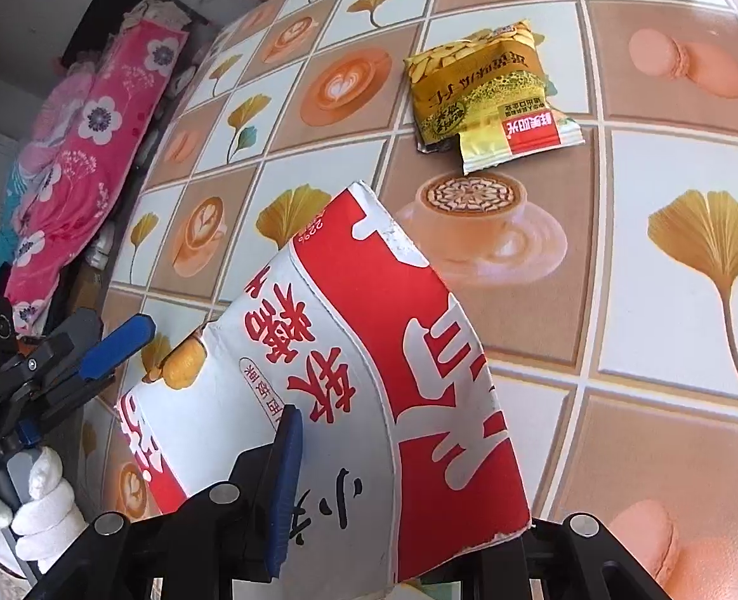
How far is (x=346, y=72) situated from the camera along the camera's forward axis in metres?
0.274

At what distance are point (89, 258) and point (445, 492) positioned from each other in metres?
2.200

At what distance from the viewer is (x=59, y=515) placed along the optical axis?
169mm

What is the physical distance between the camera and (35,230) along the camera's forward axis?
134.8cm

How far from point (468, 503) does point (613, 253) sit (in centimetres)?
12.3

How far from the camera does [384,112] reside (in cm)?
23.6

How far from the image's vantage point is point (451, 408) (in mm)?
88

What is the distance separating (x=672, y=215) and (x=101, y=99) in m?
2.241

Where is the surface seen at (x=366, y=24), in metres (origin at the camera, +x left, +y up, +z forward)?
(-0.001, 0.246, 0.284)

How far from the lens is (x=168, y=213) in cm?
36.3

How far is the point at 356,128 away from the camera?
0.245 metres

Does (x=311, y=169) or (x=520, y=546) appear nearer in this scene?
(x=520, y=546)

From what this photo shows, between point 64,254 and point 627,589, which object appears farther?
point 64,254

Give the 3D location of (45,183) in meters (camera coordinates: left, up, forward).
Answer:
(1.596, 0.623, 1.382)

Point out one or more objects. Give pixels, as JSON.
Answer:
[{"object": "worktop", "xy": [707, 355]}]

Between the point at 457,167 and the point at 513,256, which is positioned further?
the point at 457,167

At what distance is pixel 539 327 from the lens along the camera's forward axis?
0.151 m

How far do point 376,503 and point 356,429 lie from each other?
21 millimetres
